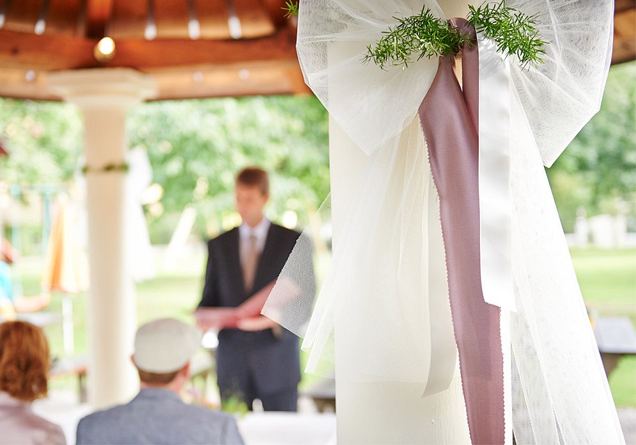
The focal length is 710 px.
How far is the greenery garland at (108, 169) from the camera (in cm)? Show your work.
Endpoints: (81, 170), (129, 167)
True size ≈ 35.0 cm
Apparent size = sqrt((129 - 81)^2 + (170 - 167)^2) = 48 px
Depth = focal length * true size / apparent size = 710 * 35.0 / 48 = 517.7 cm
